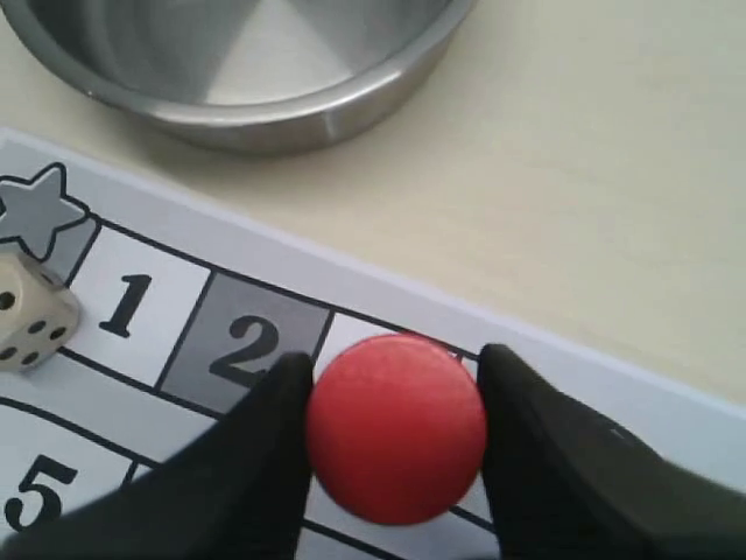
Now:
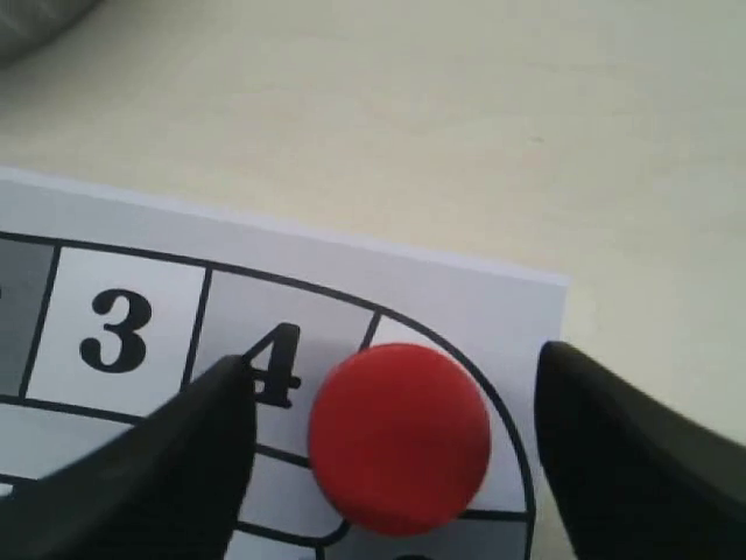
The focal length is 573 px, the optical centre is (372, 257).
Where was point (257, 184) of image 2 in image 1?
[502, 288]
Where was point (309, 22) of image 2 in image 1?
[558, 160]
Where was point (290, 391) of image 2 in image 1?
hidden
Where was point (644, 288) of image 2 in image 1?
out of view
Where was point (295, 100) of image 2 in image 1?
[541, 223]
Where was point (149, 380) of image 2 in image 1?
hidden
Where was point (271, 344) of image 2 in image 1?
hidden
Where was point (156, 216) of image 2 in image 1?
[415, 300]
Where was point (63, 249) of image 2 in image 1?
[334, 313]
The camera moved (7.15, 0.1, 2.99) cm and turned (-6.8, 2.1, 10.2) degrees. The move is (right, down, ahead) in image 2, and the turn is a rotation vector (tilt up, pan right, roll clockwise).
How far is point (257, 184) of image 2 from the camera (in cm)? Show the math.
Same point in image 1: (502, 288)
Lens distortion: small
Corrected for the turn = (502, 288) rotated by (6.8, -2.1, -10.2) degrees = (478, 199)
Shift in x = 478 - 257 = 221 px
Pixels from centre = 478 - 372 = 106 px
Depth = (focal length * move right - pixels from centre * move ahead) / shift = (573 * 7.15 - 106 * 2.99) / 221 = (4096.95 - 316.94) / 221 = 3780.01 / 221 = 17.1 cm
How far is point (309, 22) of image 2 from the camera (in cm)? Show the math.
Same point in image 1: (558, 160)
Lens distortion: small
Corrected for the turn = (558, 160) rotated by (6.8, -2.1, -10.2) degrees = (514, 59)
Shift in x = 514 - 309 = 205 px
Pixels from centre = 514 - 372 = 142 px
Depth = (focal length * move right - pixels from centre * move ahead) / shift = (573 * 7.15 - 142 * 2.99) / 205 = (4096.95 - 424.58) / 205 = 3672.37 / 205 = 17.9 cm
